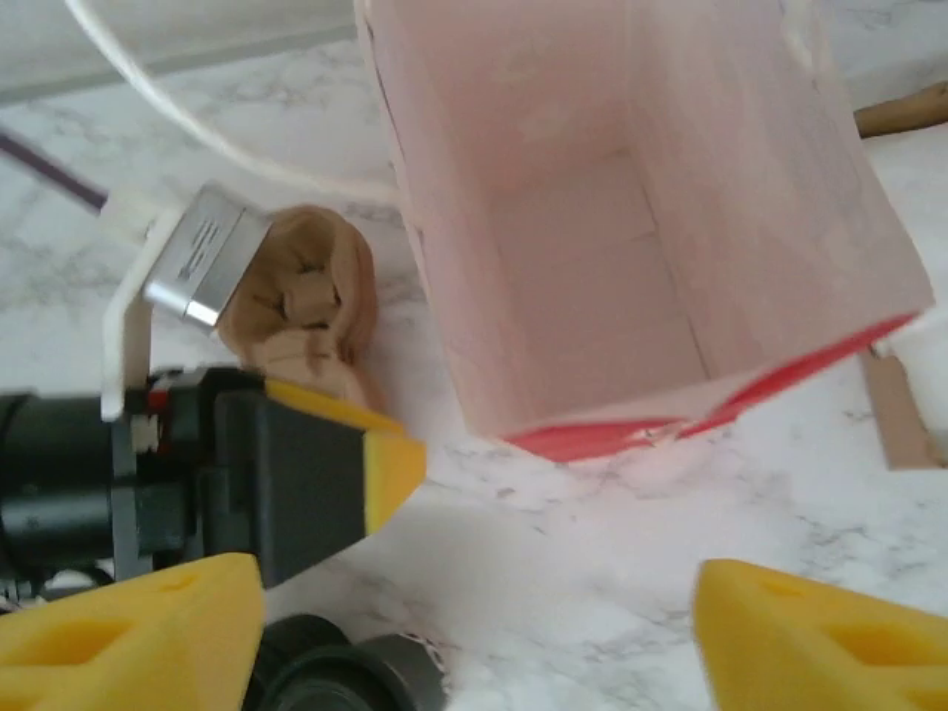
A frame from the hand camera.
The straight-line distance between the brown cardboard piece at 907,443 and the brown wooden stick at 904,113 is 193 mm.
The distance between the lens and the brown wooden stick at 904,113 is 340 mm.
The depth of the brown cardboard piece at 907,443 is 316 mm.
